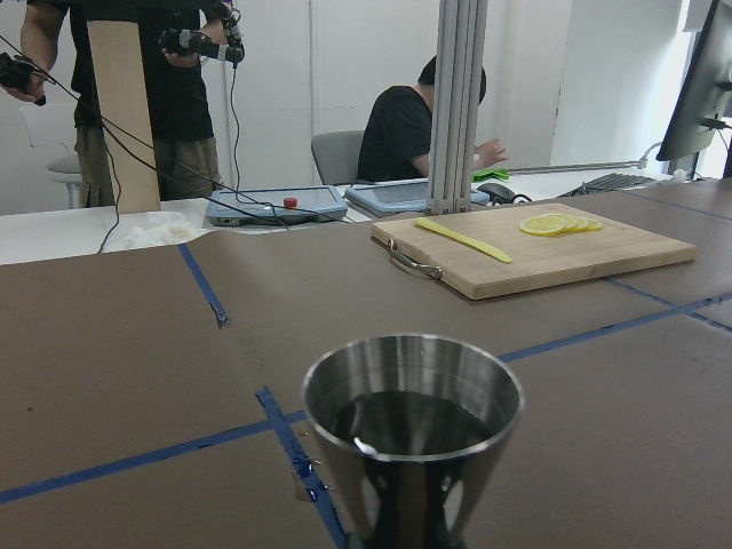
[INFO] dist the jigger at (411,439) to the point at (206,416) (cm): 19.2
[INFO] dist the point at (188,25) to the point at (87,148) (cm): 47.1
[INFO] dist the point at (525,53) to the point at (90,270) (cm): 254.2
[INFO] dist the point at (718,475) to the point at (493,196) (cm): 109.0
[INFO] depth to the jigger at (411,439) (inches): 8.0
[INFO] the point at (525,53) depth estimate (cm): 261.0
